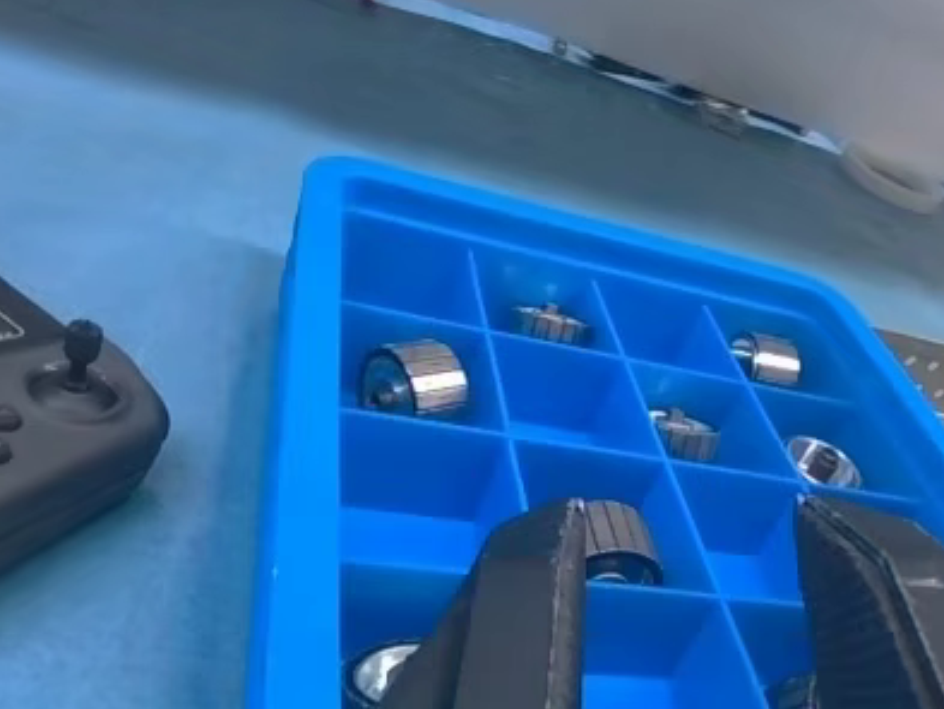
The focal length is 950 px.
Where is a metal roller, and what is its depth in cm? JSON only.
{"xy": [411, 378], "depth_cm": 27.7}
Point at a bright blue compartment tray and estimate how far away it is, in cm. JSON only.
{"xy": [385, 505], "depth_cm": 26.7}
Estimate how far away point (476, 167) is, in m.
0.510
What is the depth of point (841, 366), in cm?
37.6
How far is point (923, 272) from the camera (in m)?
0.649
